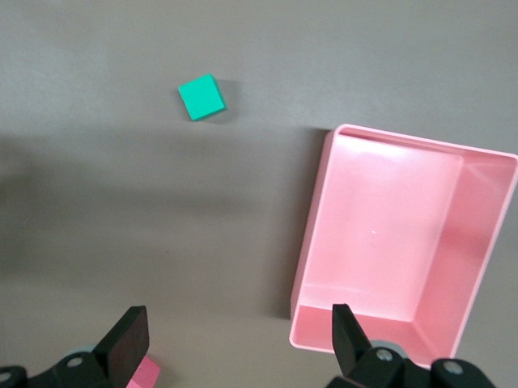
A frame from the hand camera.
side shift to align with the green cube seen at column 202, row 97	6.5cm left.
tool-frame up/down offset to the green cube seen at column 202, row 97	16.1cm up.
lateral correction for the pink bin seen at column 407, row 212	Right.
